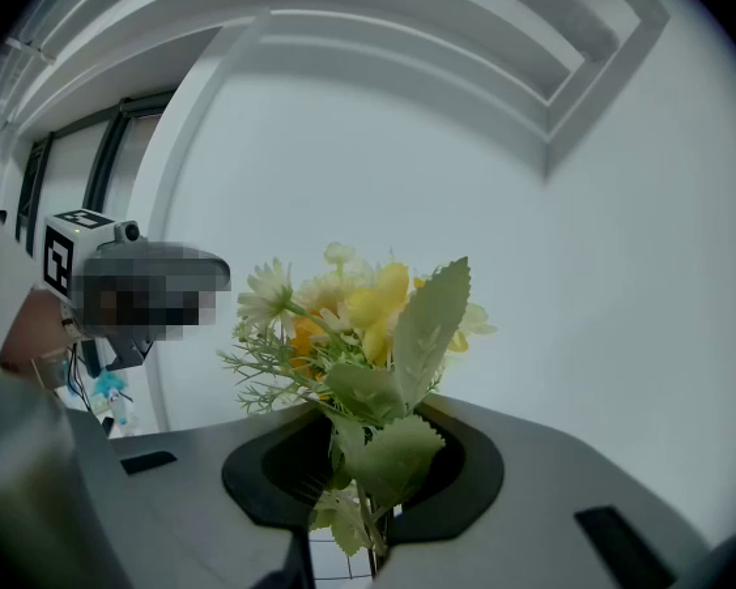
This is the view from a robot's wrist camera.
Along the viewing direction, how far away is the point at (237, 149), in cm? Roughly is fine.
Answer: Depth: 34 cm.
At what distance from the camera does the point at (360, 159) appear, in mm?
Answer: 380 mm or so.
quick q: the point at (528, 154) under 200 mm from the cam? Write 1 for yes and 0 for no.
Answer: 0
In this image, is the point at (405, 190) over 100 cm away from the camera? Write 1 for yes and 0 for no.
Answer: 0
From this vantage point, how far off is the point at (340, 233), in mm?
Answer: I'd estimate 402 mm.
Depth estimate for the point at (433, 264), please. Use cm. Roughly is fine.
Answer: 43 cm from the camera.
